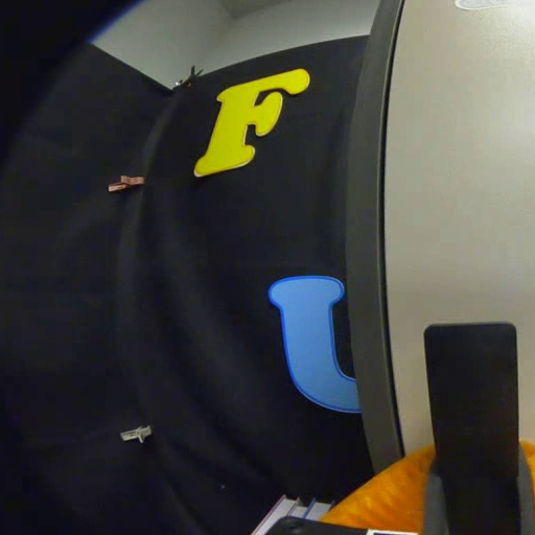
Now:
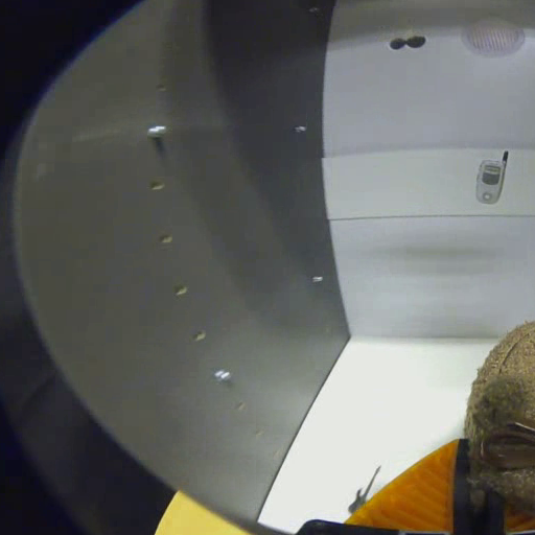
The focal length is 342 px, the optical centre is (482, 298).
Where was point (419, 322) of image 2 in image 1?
hidden
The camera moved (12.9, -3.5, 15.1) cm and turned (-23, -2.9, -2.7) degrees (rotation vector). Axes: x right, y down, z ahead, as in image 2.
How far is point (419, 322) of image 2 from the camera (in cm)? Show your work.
In image 1: hidden, so can't triangulate
Estimated depth ≈ 37.3 cm
